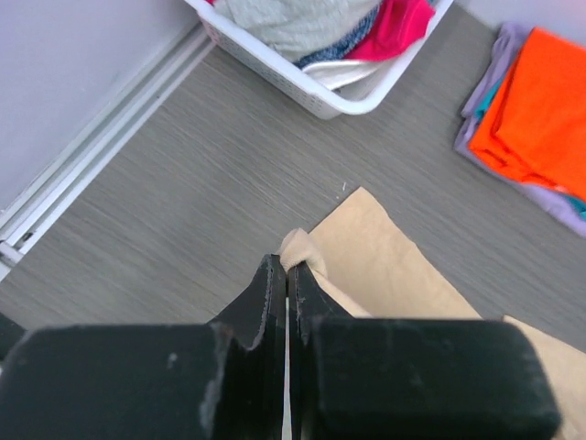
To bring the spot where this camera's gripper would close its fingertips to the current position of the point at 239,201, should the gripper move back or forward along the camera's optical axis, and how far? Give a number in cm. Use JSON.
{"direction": "forward", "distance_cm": 27.9}

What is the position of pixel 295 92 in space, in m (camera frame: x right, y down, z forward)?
(0.002, -0.153, 0.424)

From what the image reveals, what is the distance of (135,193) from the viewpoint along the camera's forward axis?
1.341 feet

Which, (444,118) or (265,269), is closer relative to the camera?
(265,269)

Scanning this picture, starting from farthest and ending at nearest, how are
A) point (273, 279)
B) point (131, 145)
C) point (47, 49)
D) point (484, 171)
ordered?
1. point (484, 171)
2. point (131, 145)
3. point (47, 49)
4. point (273, 279)

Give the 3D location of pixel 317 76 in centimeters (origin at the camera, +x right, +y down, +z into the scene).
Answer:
(2.7, -16.4, 40.6)

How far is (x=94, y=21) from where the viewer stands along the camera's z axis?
0.36 m

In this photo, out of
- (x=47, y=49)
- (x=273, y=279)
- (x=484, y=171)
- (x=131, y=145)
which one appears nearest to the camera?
(x=273, y=279)

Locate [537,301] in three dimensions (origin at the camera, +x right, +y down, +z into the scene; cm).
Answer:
(32.3, 10.5, 47.1)

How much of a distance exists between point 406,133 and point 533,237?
0.741ft

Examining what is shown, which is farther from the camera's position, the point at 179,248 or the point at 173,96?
the point at 173,96

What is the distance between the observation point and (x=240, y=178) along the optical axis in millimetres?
434

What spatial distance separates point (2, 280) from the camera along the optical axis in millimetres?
368

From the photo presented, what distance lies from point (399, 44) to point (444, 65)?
0.20m

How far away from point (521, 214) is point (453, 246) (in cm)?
11.9

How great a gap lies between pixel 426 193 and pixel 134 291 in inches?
14.80

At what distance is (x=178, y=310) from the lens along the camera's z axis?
0.39 meters

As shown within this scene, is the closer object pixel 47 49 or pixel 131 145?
pixel 47 49

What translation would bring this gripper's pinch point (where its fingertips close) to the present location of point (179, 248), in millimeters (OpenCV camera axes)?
(-126, 12, 255)

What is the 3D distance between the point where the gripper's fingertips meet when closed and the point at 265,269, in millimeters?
26

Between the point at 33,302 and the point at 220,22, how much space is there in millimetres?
344

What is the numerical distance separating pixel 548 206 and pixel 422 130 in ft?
0.67

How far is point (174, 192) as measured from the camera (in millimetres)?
417

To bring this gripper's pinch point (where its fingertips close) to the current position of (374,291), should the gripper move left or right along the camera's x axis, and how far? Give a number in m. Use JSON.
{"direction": "right", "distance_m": 0.100}

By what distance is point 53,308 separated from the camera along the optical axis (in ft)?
1.21

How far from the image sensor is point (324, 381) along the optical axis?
32 mm

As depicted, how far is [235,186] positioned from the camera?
0.43 metres
